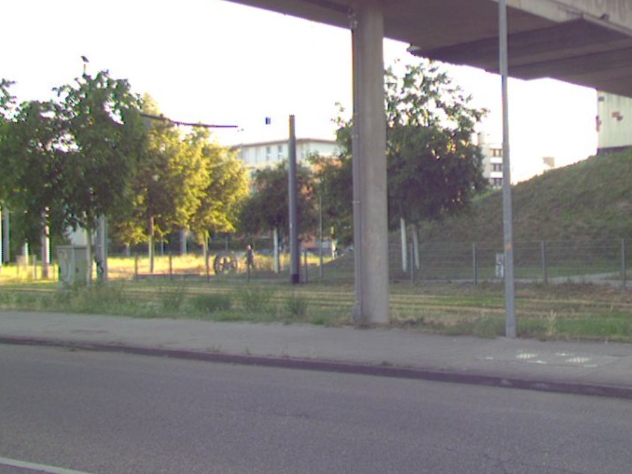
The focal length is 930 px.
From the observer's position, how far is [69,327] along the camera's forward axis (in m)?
18.9

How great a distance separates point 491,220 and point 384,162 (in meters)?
27.6

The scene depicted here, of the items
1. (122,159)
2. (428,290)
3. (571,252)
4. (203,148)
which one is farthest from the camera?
(203,148)

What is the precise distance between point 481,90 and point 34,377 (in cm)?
2582

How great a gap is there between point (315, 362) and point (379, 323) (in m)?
4.80

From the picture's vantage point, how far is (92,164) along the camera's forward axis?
23.3 meters

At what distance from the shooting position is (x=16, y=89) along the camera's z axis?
31.7 metres

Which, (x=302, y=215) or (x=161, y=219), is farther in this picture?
(x=161, y=219)

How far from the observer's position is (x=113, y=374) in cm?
1209

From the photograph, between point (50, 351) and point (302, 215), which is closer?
point (50, 351)

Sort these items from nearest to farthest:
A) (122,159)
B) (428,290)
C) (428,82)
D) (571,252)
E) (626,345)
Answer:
1. (626,345)
2. (122,159)
3. (428,290)
4. (428,82)
5. (571,252)

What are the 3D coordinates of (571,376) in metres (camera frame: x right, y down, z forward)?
(2.94, 1.56, 10.48)

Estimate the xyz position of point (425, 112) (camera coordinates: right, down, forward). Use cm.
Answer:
(408, -450, 3429)

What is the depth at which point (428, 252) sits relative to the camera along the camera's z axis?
4385cm

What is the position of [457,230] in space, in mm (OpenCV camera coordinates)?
(6930, -350, 44570)

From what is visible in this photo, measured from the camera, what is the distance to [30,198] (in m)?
24.1

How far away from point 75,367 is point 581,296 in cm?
1645

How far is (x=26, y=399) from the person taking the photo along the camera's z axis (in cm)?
1008

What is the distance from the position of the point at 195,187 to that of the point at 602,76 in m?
33.8

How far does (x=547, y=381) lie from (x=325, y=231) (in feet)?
103

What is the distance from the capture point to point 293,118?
34903mm

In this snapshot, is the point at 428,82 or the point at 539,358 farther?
the point at 428,82

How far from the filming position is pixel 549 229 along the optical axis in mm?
40946
